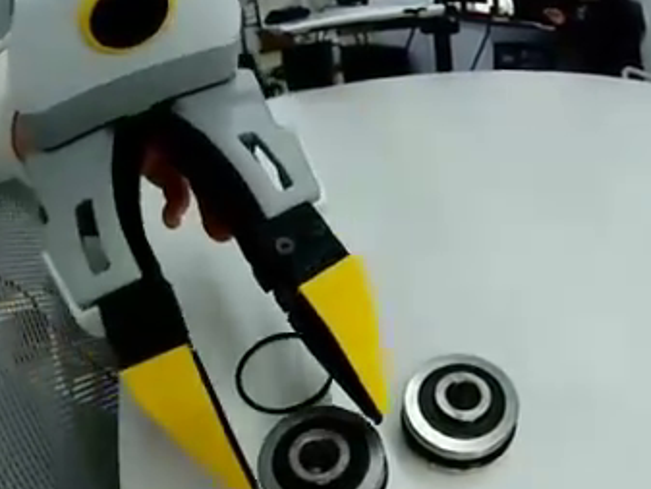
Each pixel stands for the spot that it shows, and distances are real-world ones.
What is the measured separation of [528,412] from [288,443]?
0.094m

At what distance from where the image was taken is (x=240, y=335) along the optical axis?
0.190 metres

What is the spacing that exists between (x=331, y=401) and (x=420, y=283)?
0.266 feet

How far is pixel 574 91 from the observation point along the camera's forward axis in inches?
20.78

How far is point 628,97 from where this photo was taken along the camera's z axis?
533 mm

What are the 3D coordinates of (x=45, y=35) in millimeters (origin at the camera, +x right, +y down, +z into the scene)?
(-74, -61, 82)

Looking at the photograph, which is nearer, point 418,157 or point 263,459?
point 263,459

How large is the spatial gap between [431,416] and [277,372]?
0.237 ft

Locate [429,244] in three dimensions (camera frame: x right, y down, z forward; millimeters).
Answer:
(60, -1, 231)

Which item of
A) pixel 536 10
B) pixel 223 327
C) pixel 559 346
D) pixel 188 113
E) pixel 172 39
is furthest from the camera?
pixel 536 10

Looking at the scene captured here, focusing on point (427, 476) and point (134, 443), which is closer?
point (427, 476)

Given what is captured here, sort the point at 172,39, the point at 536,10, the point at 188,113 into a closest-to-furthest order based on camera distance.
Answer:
the point at 172,39
the point at 188,113
the point at 536,10

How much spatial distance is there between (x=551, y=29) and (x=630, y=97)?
142.3cm

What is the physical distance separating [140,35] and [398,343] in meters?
0.155

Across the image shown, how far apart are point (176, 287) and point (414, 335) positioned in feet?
0.452

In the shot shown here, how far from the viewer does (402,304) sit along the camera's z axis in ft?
0.635

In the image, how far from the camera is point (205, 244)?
0.259 m

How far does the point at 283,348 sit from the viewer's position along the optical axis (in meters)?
0.179

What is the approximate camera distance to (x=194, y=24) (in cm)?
10.7

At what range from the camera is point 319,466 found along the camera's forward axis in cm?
11.4

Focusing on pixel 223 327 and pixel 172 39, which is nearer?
pixel 172 39

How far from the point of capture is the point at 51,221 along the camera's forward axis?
0.107m

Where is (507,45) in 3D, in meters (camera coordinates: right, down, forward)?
(0.835, -0.970, 1.632)
